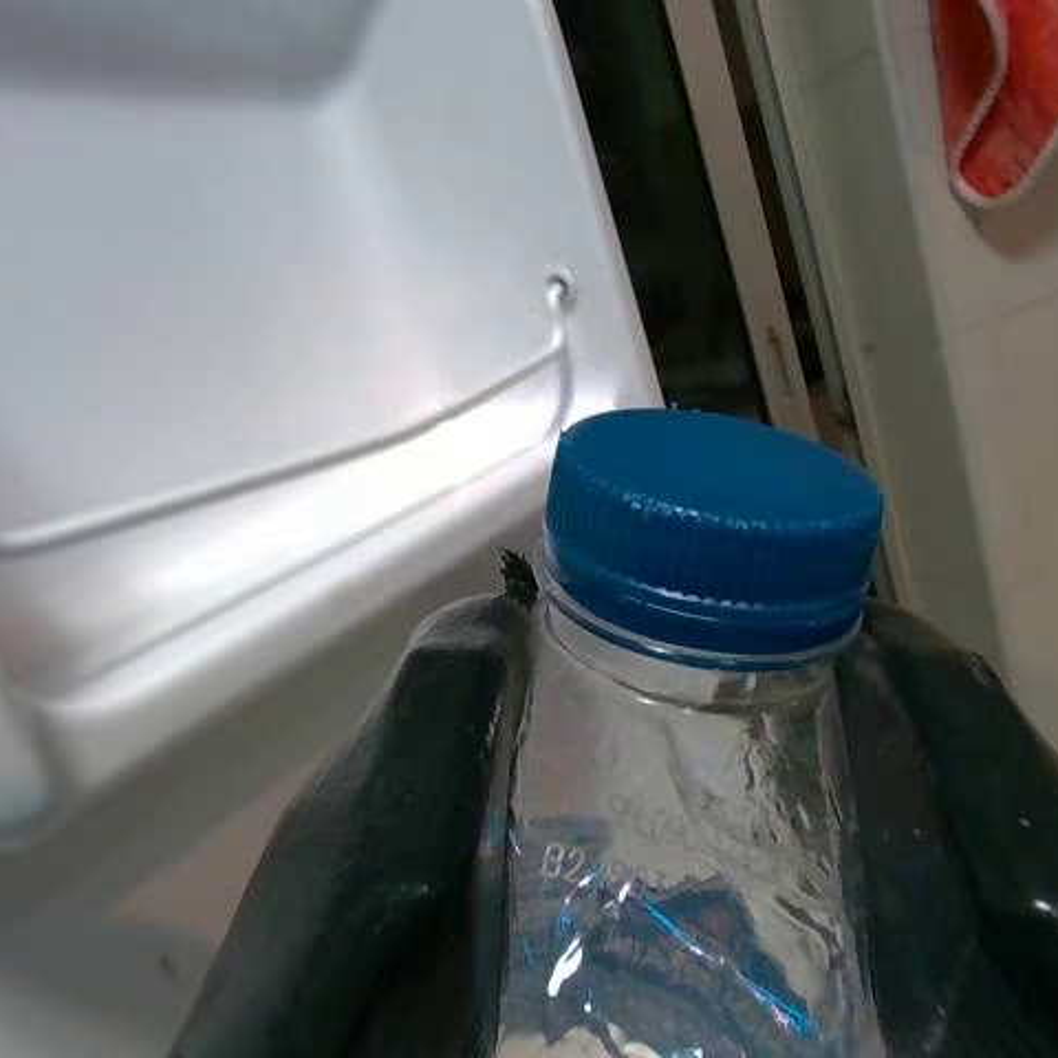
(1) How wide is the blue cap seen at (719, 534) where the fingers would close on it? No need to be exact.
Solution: 1 inch
